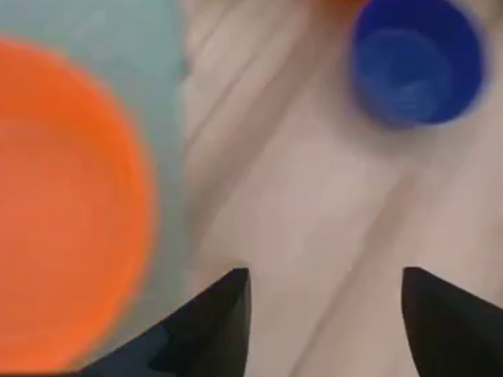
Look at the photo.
Quick one: in the image, is the orange mini bowl at (6, 196) right of the blue bowl at (419, 62) or left of it?
left
The blue bowl at (419, 62) is fixed in place. Closer to the camera or farther from it: which way does the orange mini bowl at (6, 196) have to go to reach it?
farther
To bring the orange mini bowl at (6, 196) over to the blue bowl at (419, 62), does the robot need to move it down or up in the image?
up
